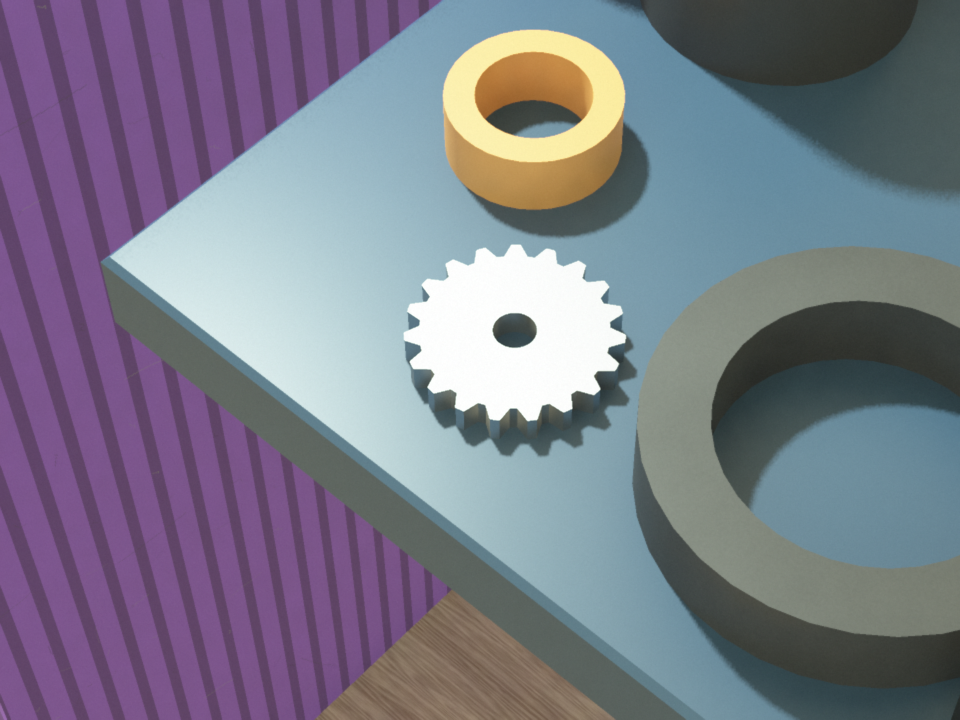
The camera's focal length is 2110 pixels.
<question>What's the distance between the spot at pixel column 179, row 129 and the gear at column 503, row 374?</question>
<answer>approx. 357 millimeters</answer>
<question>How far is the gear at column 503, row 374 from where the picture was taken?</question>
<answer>approx. 523 millimeters</answer>
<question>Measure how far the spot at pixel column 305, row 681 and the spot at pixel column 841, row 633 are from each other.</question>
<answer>approx. 812 millimeters</answer>
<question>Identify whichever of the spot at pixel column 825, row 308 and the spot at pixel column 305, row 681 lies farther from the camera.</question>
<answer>the spot at pixel column 305, row 681</answer>
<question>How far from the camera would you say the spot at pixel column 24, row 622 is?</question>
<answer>approx. 963 millimeters</answer>
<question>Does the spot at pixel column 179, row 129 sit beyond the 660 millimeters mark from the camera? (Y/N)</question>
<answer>Y</answer>
